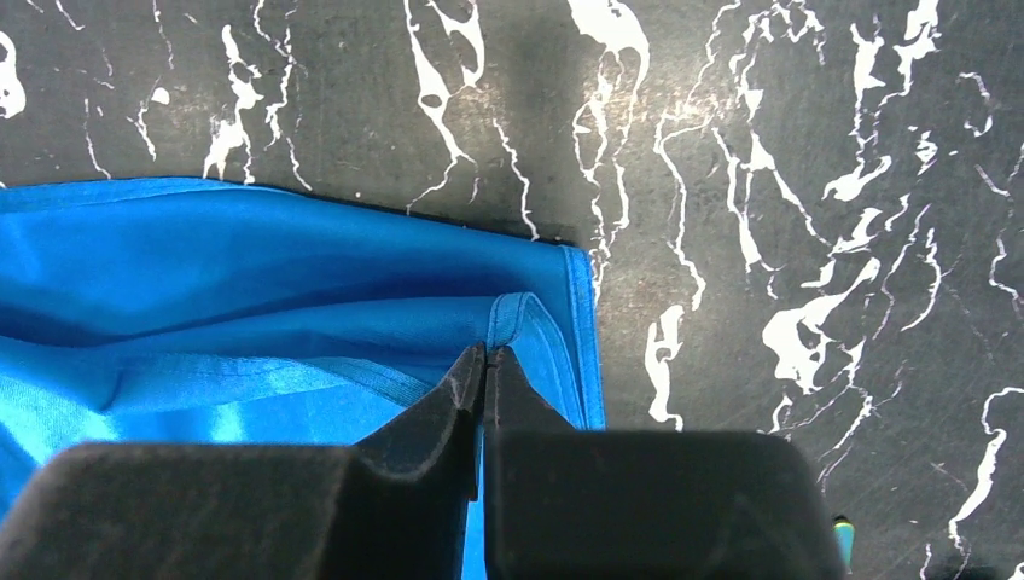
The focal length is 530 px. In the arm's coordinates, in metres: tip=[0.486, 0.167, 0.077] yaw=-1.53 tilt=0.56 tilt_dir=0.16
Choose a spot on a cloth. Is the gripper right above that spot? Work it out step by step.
Cloth: at (228, 313)
Spot straight below the gripper: (497, 313)
Offset right in the image ~ -0.112 m
Offset up in the image ~ -0.008 m
Image right, in the arm's axes = (cos(yaw), sin(yaw)) = (cos(-1.53), sin(-1.53)) = (0.041, -0.999)
Image up, in the arm's axes = (-sin(yaw), cos(yaw)) = (0.999, 0.041)
Move = offset right * image right + offset up * image up = -0.112 * (0.041, -0.999) + (-0.008) * (0.999, 0.041) = (-0.013, 0.112) m
Target = tip + move = (0.486, 0.167) + (-0.013, 0.112) = (0.473, 0.279) m
Length of the move = sqrt((-0.013)**2 + 0.112**2) = 0.113 m
Lined up (within 0.02 m)? 0.113 >= 0.02, so no
